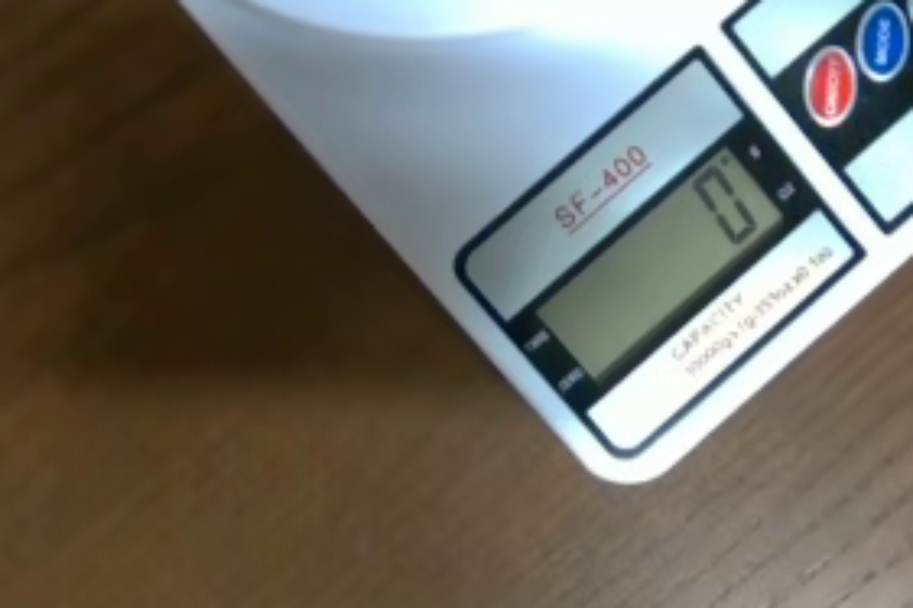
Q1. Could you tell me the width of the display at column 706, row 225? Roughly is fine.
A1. Somewhere near 2 cm.

